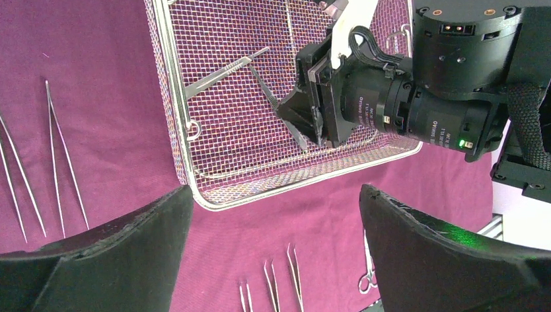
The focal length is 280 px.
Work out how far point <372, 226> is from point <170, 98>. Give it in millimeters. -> It comes to 181 millimetres.
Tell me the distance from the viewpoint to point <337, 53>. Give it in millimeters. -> It's 214 millimetres away.
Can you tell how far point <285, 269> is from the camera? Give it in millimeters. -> 367 millimetres.
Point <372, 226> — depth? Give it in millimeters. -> About 128 millimetres from the camera.
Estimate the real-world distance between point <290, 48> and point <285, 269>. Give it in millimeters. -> They're about 286 millimetres apart.
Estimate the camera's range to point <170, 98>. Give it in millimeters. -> I'd say 229 millimetres.
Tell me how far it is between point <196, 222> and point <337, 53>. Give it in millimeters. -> Around 217 millimetres.
